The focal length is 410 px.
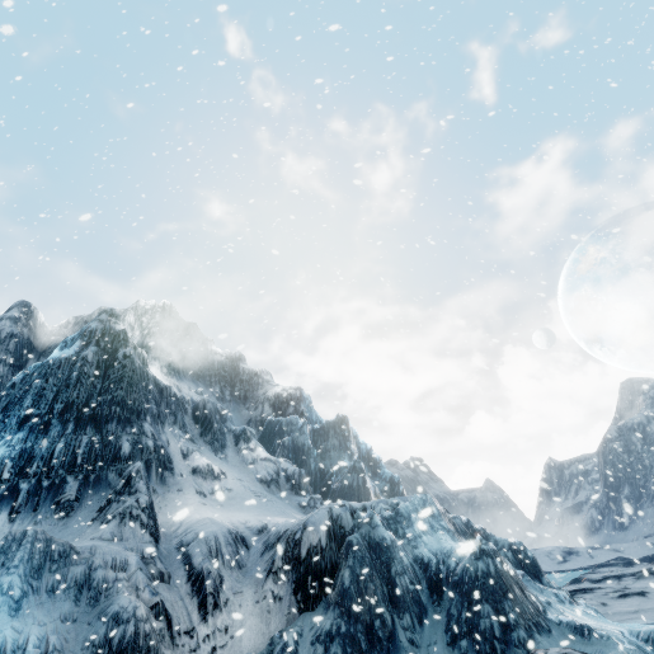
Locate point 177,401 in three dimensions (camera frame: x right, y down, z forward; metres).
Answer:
(-10.12, 5.16, 28.91)

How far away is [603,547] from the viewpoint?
173 feet

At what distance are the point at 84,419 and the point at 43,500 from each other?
4.60m

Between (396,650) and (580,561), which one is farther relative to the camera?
(580,561)

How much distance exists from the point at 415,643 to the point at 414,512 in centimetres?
471

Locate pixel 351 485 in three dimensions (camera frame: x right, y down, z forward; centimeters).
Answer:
(180, 1103, 2834)

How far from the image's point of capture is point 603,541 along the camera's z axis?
69661 mm

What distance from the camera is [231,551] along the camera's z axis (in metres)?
14.4

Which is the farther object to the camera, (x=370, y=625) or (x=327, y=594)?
(x=327, y=594)

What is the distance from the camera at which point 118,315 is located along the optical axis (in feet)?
94.4

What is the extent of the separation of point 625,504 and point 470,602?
80626mm

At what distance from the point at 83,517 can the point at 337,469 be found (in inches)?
701

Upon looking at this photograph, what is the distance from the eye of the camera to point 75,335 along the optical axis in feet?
86.8

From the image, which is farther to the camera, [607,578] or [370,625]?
[607,578]

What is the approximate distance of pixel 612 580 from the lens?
83.7 feet

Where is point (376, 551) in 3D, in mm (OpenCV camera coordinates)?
(1643, 7207, 13060)

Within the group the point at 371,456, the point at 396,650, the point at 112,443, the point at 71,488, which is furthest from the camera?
the point at 371,456

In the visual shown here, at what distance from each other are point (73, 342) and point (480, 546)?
2496cm

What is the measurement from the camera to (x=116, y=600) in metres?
10.2

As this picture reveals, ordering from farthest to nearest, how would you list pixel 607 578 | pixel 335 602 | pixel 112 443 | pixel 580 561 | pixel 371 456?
1. pixel 580 561
2. pixel 371 456
3. pixel 607 578
4. pixel 112 443
5. pixel 335 602

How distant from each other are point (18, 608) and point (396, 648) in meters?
8.88

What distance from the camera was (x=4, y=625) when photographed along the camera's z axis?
8.98m

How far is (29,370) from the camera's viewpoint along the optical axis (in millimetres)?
23545
